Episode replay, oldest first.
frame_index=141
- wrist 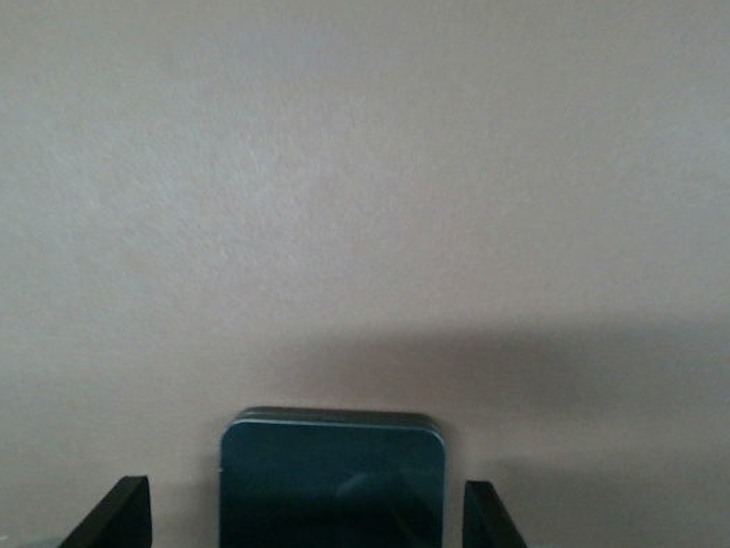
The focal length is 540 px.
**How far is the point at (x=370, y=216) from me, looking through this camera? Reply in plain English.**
The camera's distance to the point at (x=370, y=216) comes out to 18.3 centimetres.

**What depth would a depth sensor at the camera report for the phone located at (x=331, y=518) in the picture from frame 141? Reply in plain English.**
The depth at the phone located at (x=331, y=518) in the picture from frame 141 is 16.8 centimetres.

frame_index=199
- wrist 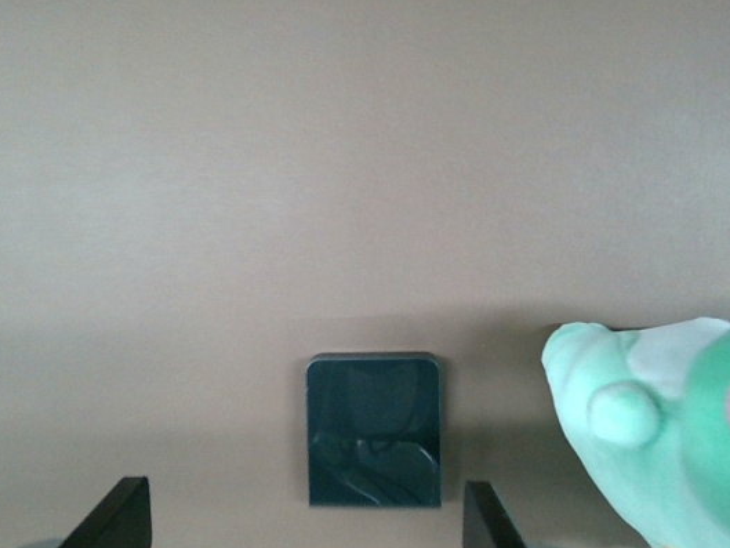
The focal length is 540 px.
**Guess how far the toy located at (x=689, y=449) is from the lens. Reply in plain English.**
From the viewpoint of this photo, the toy located at (x=689, y=449) is 16.3 centimetres away.

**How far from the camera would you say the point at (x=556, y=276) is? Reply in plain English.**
The camera's distance to the point at (x=556, y=276) comes out to 28.7 centimetres.

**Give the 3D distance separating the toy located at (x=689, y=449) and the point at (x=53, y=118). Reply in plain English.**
The estimated distance from the point at (x=53, y=118) to the toy located at (x=689, y=449) is 33.4 centimetres.

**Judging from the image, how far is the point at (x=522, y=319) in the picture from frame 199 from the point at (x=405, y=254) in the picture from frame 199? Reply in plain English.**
Going straight from the point at (x=522, y=319) in the picture from frame 199 to the point at (x=405, y=254) in the picture from frame 199 covers 7.2 centimetres.

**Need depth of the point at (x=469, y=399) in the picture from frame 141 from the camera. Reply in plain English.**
The depth at the point at (x=469, y=399) in the picture from frame 141 is 18.1 centimetres.

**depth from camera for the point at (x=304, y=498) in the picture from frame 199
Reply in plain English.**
The depth at the point at (x=304, y=498) in the picture from frame 199 is 29.6 centimetres.

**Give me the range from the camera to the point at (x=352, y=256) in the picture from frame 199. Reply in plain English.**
From where the picture was taken, the point at (x=352, y=256) in the picture from frame 199 is about 29.1 centimetres away.

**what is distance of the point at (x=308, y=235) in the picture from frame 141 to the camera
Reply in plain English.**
The depth at the point at (x=308, y=235) in the picture from frame 141 is 18.4 centimetres.

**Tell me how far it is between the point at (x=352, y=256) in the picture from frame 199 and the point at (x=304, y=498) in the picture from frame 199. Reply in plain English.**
A string stretched from the point at (x=352, y=256) in the picture from frame 199 to the point at (x=304, y=498) in the picture from frame 199 would measure 14.0 centimetres.

